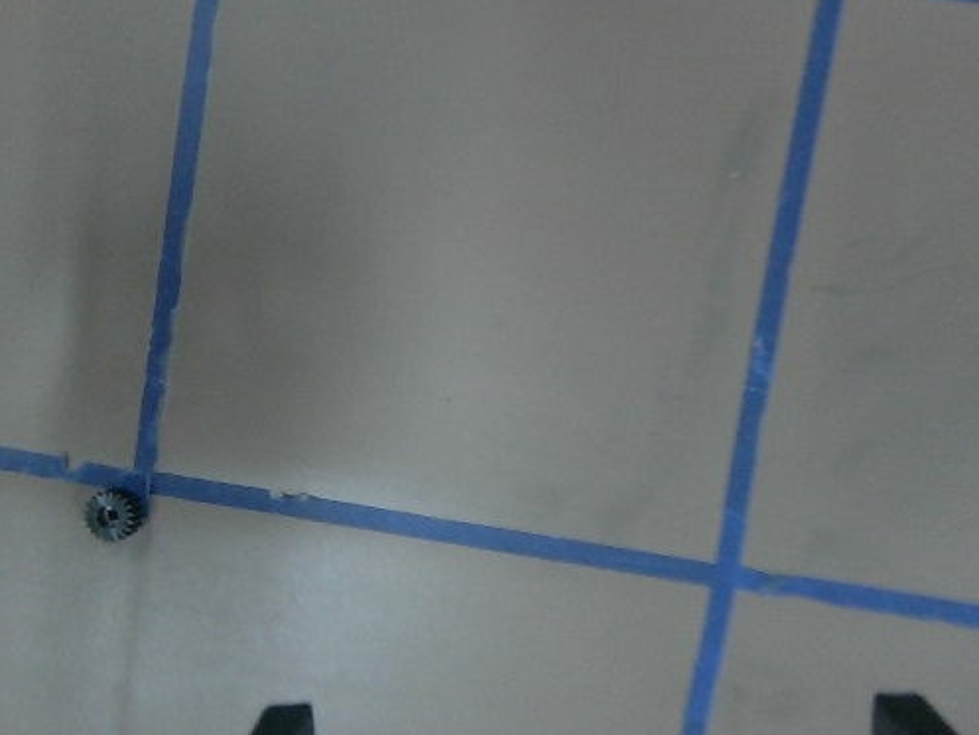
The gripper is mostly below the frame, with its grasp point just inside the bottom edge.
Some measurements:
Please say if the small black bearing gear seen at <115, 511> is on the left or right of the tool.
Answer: Left
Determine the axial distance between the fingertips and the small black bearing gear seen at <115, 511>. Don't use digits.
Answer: Two hundred twenty-three millimetres
